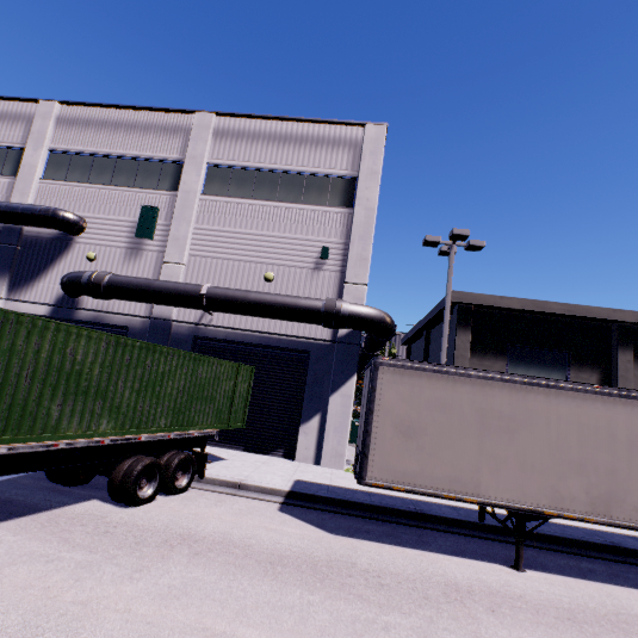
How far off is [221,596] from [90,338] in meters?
5.19

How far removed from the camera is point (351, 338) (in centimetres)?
1556

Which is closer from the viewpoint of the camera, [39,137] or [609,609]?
[609,609]

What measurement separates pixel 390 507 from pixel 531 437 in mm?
4201

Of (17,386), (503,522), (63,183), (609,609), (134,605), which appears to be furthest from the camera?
(63,183)

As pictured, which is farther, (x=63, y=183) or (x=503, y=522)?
(x=63, y=183)

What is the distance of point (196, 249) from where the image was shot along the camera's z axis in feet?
55.7

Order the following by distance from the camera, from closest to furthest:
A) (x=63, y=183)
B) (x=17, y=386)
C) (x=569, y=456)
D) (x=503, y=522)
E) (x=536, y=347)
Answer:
(x=17, y=386), (x=569, y=456), (x=503, y=522), (x=63, y=183), (x=536, y=347)

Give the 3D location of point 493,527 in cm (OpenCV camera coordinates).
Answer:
(459, 551, 1000)

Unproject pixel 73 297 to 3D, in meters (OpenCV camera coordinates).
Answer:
(-10.84, -0.93, 16.67)

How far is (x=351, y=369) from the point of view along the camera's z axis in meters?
15.3

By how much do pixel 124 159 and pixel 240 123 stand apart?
5780 mm

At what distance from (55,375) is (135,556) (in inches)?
135

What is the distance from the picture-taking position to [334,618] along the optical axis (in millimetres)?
5207

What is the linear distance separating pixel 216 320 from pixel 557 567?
44.6 ft

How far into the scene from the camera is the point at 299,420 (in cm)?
1517

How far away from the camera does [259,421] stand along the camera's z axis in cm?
1558

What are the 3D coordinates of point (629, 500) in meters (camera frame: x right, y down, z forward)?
(6.37, 3.73, 7.86)

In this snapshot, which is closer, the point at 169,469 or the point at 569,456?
the point at 569,456

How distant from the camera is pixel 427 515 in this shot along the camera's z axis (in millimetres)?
10144

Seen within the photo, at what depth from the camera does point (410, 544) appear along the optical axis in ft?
27.9

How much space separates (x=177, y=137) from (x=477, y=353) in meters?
21.6

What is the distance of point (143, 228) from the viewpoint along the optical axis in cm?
1709
